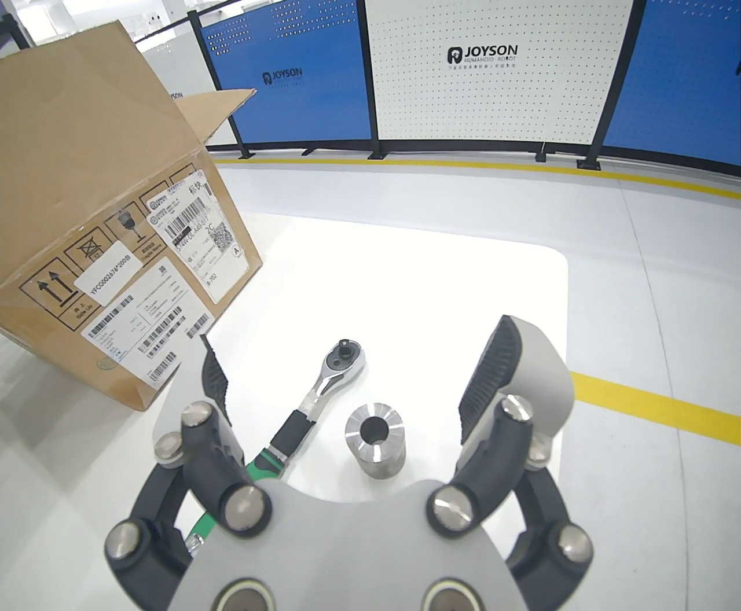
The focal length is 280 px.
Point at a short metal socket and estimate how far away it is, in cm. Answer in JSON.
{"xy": [374, 441], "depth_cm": 18.3}
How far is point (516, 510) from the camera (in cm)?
17.9
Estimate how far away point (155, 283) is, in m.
0.273
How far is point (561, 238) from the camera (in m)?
1.294
